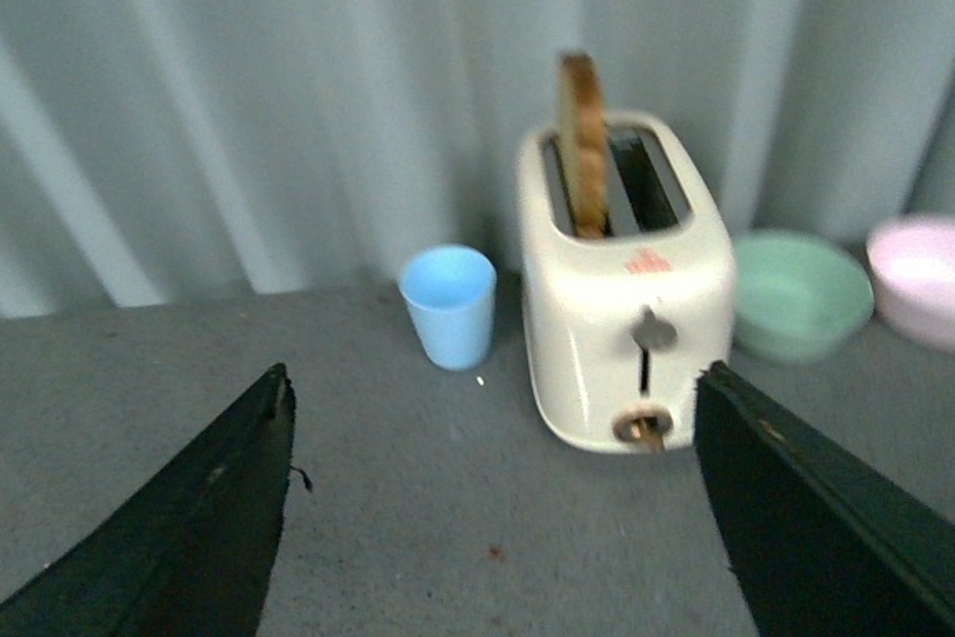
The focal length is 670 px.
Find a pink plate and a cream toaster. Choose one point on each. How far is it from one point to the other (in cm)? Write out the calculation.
Pink plate: at (917, 249), depth ≈ 54.4 cm
Cream toaster: at (627, 310), depth ≈ 38.2 cm
Gap across the image ≈ 29.1 cm
Depth gap = 54.4 - 38.2 = 16.2 cm
Total distance = sqrt(gap across the image^2 + depth gap^2) = sqrt(29.1^2 + 16.2^2) = 33.3 cm
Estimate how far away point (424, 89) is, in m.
0.551
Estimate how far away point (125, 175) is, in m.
0.622
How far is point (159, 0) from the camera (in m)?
0.493
